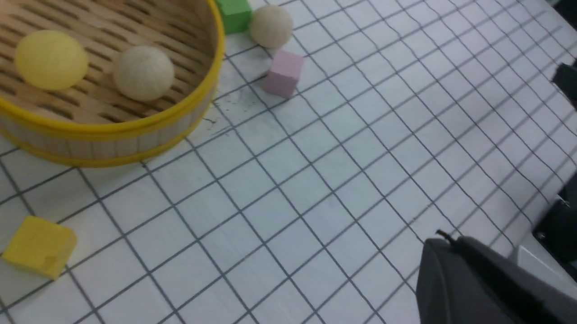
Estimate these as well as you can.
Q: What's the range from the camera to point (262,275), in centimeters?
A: Depth: 37.6 cm.
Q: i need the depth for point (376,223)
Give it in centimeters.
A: Its depth is about 43.5 cm.
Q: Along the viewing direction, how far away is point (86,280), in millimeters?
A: About 332 mm from the camera.
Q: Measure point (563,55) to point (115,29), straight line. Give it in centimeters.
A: Best guess: 69.5 cm.
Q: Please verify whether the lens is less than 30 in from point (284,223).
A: Yes
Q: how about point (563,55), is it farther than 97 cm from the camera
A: No
